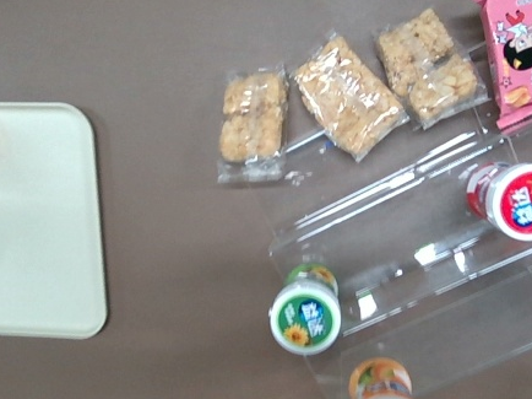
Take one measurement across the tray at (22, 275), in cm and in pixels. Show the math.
True size ≈ 27.3 cm
Edges: (7, 103), (7, 334)
Size in the image = 334 - 103 = 231 px
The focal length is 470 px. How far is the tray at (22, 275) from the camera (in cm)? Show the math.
Depth = focal length · true size / size in the image = 470 · 27.3 / 231 = 55.5 cm
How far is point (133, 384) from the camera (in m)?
0.58
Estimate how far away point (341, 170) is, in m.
0.51
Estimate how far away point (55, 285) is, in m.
0.56
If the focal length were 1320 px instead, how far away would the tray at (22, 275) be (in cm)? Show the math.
Depth = focal length · true size / size in the image = 1320 · 27.3 / 231 = 156.0 cm
